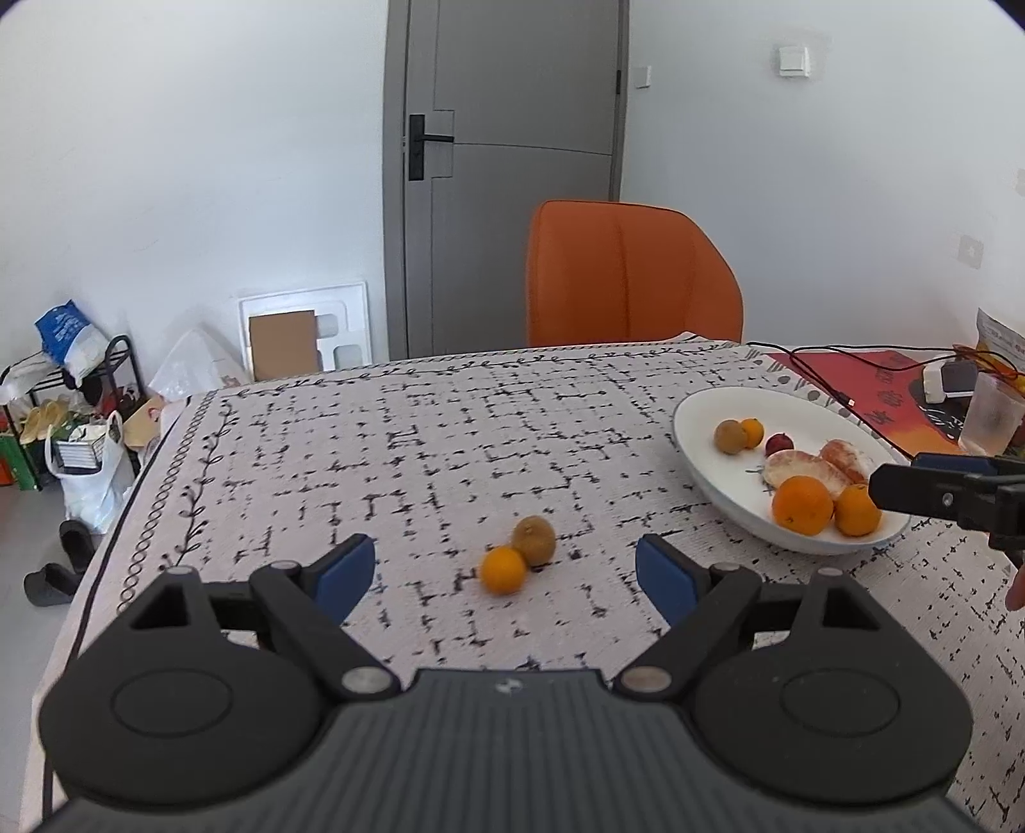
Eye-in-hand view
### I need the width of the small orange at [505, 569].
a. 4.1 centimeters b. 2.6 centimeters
b

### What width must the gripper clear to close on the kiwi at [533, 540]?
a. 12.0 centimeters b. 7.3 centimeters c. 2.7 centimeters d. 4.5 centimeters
c

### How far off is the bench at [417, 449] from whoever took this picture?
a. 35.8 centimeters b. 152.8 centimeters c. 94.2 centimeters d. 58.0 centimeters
a

